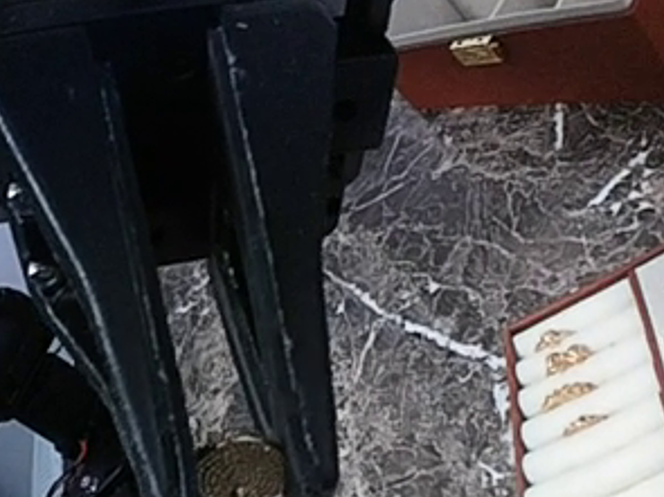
> At what distance from the camera does the spot at pixel x=532, y=381 appear in m? Leave out the unit.
0.292
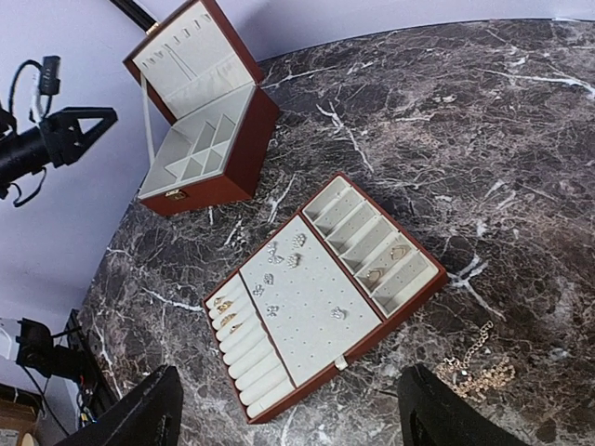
> At what distance from the camera does the spot at pixel x=272, y=254 appear in m? Leave out the unit.
0.320
